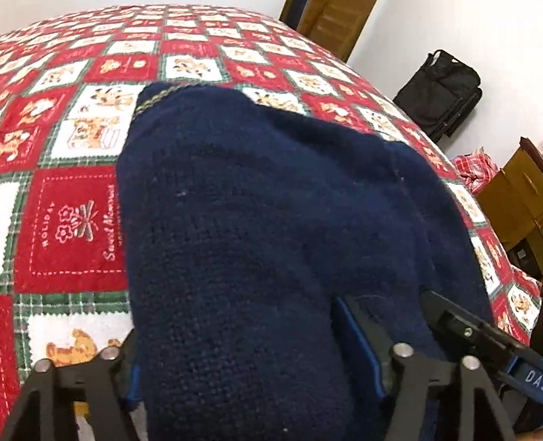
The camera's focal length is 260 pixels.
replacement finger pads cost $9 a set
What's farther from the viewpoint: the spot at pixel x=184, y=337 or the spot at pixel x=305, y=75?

the spot at pixel x=305, y=75

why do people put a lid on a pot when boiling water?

The lid keeps heat in, so the water boils faster.

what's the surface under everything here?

It's covered in a red, white and green patchwork-patterned cloth.

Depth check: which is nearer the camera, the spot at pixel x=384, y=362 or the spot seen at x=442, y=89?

the spot at pixel x=384, y=362

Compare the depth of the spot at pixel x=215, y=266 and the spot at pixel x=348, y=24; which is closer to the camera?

the spot at pixel x=215, y=266

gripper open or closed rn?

Looks open, fingers spread apart.

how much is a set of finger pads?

A set of finger pads costs $9.

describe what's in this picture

A large piece of dark navy fabric is right in front of a gripper on a patchwork-patterned cover, with a black bag-like item further back near a pale wall.

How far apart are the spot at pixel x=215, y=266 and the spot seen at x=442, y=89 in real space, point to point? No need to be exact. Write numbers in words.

two hundred twelve centimetres

